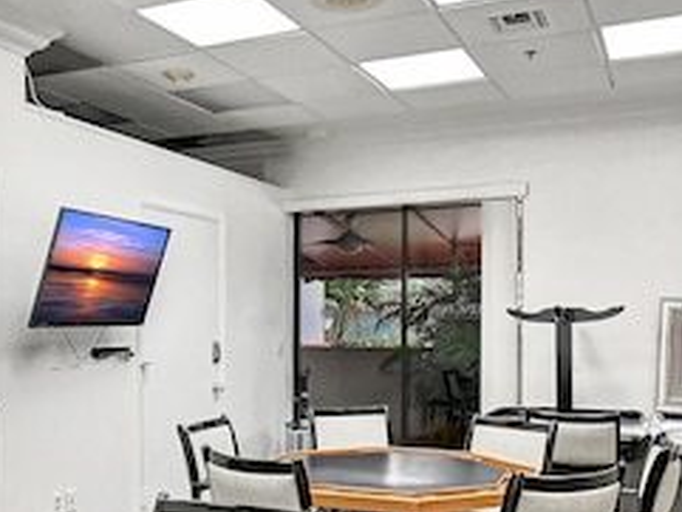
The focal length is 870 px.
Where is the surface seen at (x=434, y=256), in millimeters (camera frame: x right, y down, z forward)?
(739, 25, 7278)

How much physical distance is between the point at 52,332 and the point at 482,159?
369cm

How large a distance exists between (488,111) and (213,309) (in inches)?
98.3

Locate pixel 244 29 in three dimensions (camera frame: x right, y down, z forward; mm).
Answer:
(-521, -1167, 4680)

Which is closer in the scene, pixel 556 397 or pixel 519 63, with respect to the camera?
pixel 519 63

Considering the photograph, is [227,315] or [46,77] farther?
[227,315]

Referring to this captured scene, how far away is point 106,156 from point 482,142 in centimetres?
306

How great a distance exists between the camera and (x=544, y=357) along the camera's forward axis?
264 inches

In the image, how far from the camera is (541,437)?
4688 mm

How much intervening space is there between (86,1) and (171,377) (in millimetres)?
2563

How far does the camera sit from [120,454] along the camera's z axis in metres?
5.17

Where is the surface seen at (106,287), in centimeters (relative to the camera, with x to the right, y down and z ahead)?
(-132, 18, 476)

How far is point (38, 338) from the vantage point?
457 cm

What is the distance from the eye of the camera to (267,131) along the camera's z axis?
7.20 m

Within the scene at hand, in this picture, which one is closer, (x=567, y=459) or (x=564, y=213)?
(x=567, y=459)

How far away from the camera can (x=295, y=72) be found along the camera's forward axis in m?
5.42

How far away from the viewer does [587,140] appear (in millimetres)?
6741

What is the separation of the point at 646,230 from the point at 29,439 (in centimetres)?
451

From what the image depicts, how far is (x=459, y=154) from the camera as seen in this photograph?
276 inches

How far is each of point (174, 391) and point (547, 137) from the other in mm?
3365

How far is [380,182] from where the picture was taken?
7208 mm
